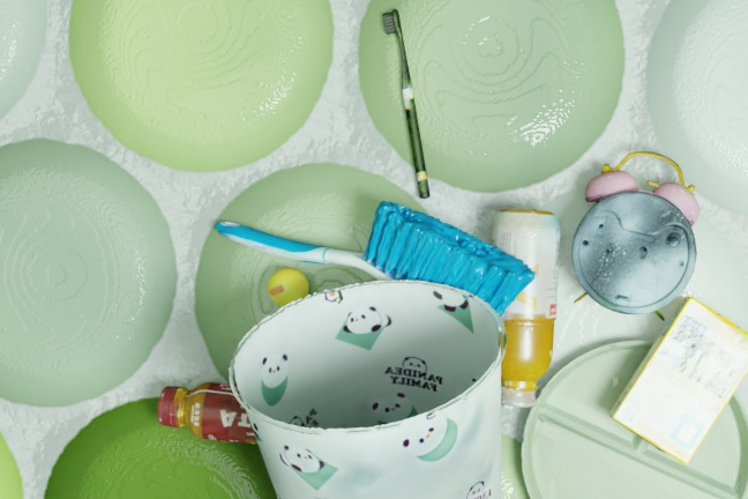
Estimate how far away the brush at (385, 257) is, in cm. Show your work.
Edges: (217, 221), (515, 300)
True span across the line of sight ≈ 29.2 cm
Span in the image = sqrt((515 - 217)^2 + (300 - 221)^2) = 308 px
Focal length ≈ 1060 px
Distance from the camera = focal length * true span / span in the image = 1060 * 29.2 / 308 = 100.5 cm
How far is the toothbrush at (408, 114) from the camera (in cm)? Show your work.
Edges: (389, 10), (426, 199)
True span across the line of sight ≈ 19.0 cm
Span in the image = sqrt((426 - 389)^2 + (199 - 10)^2) = 193 px
Distance from the camera = focal length * true span / span in the image = 1060 * 19.0 / 193 = 104.4 cm
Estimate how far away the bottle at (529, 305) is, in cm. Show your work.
Edges: (525, 210), (525, 407)
True span across the line of sight ≈ 19.1 cm
Span in the image = 407 - 210 = 197 px
Distance from the camera = focal length * true span / span in the image = 1060 * 19.1 / 197 = 102.8 cm
